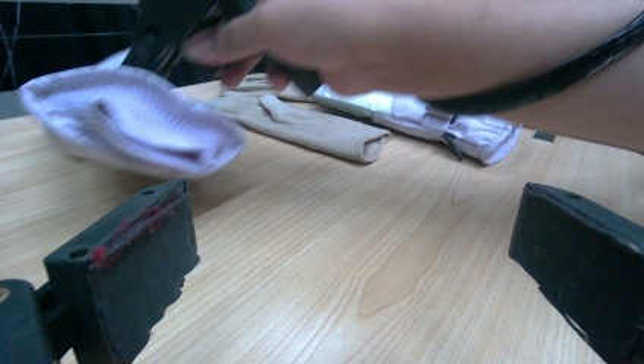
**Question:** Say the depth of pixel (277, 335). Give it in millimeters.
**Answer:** It's about 149 mm away.

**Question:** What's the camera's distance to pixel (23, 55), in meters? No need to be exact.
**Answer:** It's roughly 1.08 m from the lens.

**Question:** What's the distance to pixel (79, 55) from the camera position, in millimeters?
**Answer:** Pixel (79, 55) sits about 1166 mm away.

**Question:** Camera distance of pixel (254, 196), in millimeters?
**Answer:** The camera is 252 mm from pixel (254, 196).

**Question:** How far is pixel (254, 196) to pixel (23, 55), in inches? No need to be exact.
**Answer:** Just about 52 in.

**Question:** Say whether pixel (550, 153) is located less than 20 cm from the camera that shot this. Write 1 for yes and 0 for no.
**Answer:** 0

